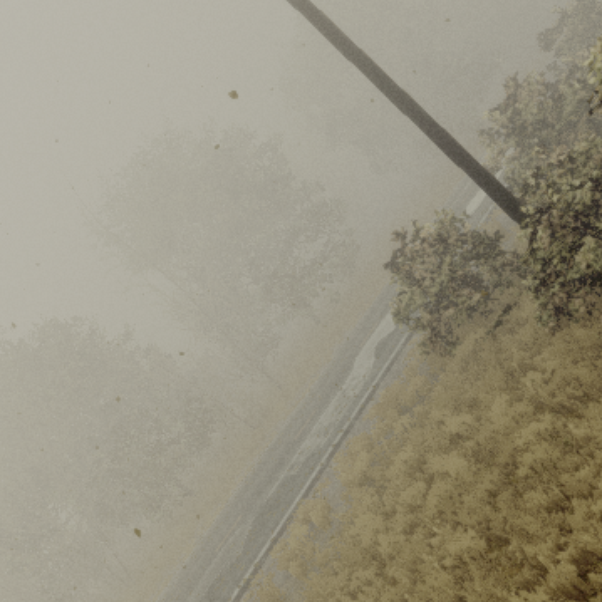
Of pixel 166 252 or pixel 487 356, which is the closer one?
pixel 487 356

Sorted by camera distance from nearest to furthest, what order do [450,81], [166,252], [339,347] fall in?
[339,347]
[166,252]
[450,81]

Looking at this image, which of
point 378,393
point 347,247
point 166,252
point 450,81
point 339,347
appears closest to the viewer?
point 378,393

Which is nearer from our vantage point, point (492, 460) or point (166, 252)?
point (492, 460)

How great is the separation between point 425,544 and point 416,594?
3.26 feet

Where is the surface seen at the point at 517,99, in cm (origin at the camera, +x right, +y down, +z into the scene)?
(580, -538, 1728)

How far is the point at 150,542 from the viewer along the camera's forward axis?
28.0 metres

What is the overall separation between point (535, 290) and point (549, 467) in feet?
11.3

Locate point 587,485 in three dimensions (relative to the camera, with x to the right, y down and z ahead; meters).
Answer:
(3.47, 2.33, 6.96)

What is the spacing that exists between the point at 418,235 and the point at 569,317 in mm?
4087

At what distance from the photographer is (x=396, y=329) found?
2001 centimetres

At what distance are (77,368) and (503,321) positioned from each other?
20.9 metres

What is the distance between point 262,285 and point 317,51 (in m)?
21.3

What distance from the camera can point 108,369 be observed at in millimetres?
29146

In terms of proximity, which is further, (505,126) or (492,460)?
(505,126)

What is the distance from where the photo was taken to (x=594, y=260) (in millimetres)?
8713

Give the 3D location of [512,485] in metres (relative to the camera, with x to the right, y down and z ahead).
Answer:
(3.22, 2.91, 8.58)

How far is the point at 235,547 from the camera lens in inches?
595

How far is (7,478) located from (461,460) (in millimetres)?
22065

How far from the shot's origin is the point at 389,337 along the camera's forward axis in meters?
19.8
